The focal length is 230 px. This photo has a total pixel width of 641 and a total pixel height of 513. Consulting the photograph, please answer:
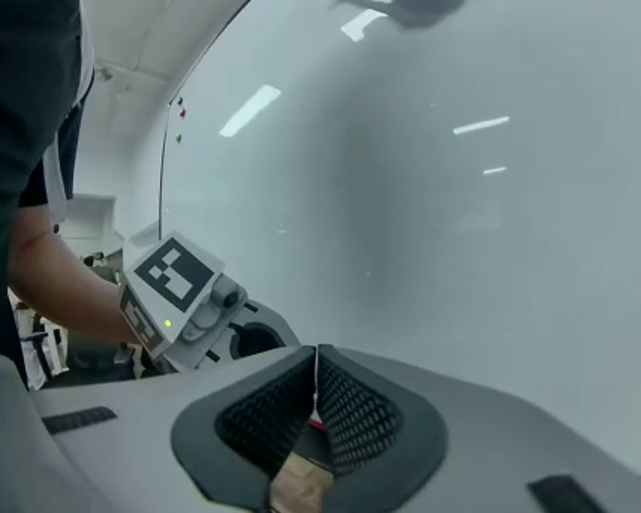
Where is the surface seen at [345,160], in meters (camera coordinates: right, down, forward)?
(0.026, -0.100, 0.223)

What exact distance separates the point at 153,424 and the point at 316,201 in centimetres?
23.6

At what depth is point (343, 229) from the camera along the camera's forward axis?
231 mm

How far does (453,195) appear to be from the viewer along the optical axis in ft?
0.53

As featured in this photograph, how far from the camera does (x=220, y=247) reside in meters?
0.40

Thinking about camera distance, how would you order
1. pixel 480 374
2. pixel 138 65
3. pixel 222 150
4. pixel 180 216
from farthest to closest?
pixel 138 65, pixel 180 216, pixel 222 150, pixel 480 374

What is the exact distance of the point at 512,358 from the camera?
5.47 inches

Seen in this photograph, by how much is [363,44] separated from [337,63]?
0.04 metres

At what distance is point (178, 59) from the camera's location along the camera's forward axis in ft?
5.09

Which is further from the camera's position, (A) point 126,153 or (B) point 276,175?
(A) point 126,153

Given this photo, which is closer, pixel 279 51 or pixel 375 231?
pixel 375 231

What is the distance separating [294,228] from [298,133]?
121 mm

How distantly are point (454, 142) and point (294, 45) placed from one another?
28.9 centimetres

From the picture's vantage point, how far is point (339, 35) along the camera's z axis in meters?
0.21

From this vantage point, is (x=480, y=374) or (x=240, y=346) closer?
(x=480, y=374)

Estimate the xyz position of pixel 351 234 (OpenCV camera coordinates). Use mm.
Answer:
(31, -22, 226)

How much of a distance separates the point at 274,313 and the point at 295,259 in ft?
0.23

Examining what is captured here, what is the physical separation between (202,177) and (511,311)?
55.3 centimetres

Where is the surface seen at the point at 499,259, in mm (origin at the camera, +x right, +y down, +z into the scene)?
(134, 4, 144)

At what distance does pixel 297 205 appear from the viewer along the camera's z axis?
0.27m

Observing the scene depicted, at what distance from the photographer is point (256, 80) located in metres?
0.32

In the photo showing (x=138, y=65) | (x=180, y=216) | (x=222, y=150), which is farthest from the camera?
(x=138, y=65)

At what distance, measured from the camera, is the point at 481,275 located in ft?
0.51
